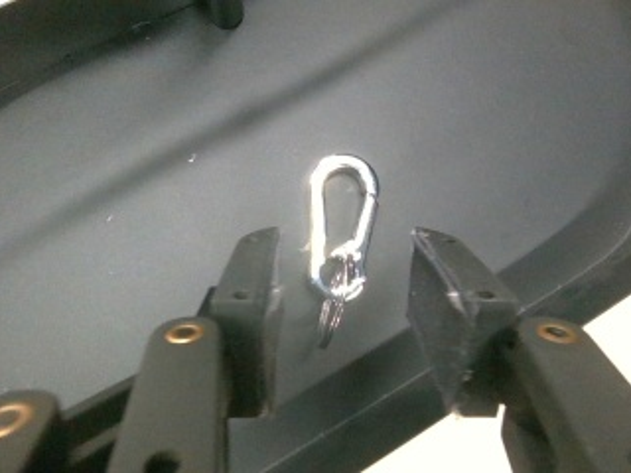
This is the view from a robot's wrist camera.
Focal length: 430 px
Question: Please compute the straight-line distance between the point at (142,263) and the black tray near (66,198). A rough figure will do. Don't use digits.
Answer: Thirty-three millimetres

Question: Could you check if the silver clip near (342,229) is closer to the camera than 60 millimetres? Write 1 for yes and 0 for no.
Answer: 0

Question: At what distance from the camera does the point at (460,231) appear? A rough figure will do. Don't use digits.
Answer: One hundred fifty-two millimetres

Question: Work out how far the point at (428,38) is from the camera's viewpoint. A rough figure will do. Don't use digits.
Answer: One hundred fifty-eight millimetres

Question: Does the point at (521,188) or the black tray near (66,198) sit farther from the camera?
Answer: The point at (521,188)

